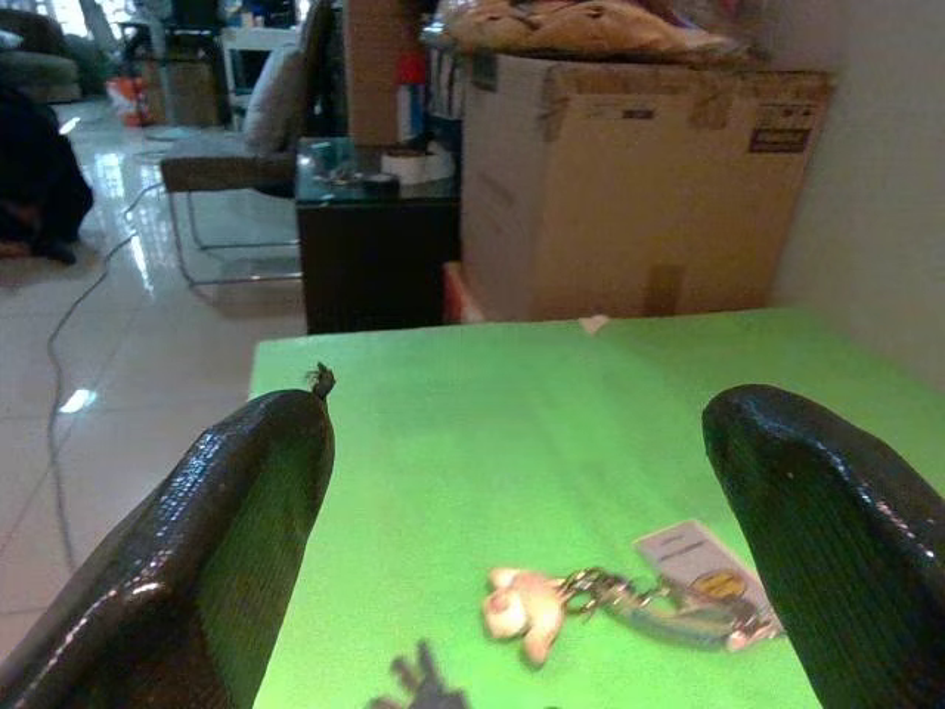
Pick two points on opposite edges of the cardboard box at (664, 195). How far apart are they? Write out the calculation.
Physical span: about 43.5 cm
Edge pixels: (464, 185), (795, 203)
Span in the image = sqrt((795 - 464)^2 + (203 - 185)^2) = 331 px
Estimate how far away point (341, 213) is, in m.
0.915
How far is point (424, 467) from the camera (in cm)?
42.2
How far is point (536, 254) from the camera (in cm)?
64.3
